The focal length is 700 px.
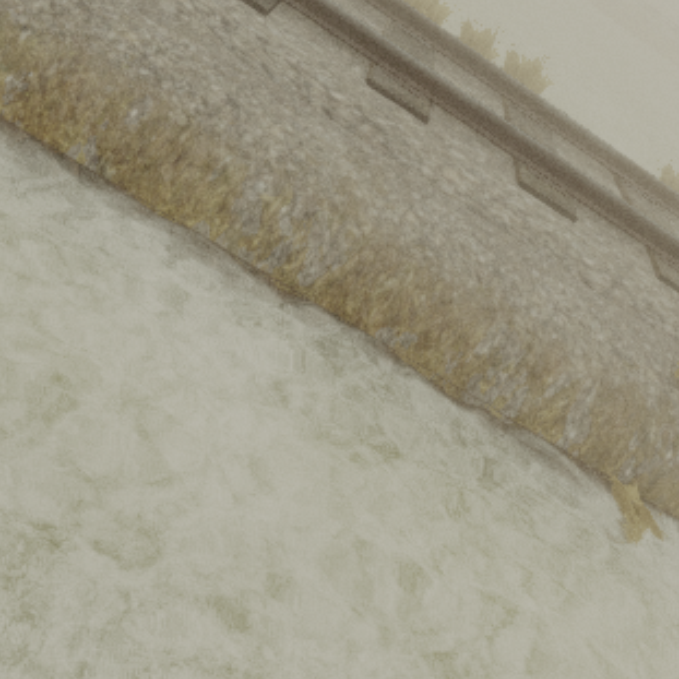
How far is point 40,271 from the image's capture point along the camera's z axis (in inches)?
148

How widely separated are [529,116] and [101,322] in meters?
4.88

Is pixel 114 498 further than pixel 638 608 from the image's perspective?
No

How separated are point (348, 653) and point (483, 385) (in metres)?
1.81

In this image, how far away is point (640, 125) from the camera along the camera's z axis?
18672mm

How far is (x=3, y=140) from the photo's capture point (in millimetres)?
3724

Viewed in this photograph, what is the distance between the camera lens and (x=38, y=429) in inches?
131

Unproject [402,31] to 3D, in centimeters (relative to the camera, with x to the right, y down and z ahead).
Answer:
(59, -293, 649)

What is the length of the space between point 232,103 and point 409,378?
1997 millimetres

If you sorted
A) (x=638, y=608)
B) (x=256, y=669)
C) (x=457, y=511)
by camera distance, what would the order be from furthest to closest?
(x=638, y=608) > (x=457, y=511) > (x=256, y=669)

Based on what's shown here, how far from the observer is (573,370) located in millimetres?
4545

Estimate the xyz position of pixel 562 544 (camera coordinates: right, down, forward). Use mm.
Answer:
(1416, 1298, 4592)

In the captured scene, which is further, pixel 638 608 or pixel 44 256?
pixel 638 608

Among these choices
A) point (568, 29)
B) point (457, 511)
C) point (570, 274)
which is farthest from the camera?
point (568, 29)

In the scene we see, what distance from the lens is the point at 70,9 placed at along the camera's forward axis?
3856 millimetres

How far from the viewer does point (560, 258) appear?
5.18 m

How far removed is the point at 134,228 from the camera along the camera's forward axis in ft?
12.8

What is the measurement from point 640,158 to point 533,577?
13919 mm

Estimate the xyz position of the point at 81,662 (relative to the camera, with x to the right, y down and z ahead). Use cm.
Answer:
(-102, 126, 278)

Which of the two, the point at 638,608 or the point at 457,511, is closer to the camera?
the point at 457,511

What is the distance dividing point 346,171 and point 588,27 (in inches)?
1078

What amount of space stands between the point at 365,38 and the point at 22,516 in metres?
4.18

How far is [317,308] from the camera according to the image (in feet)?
13.8
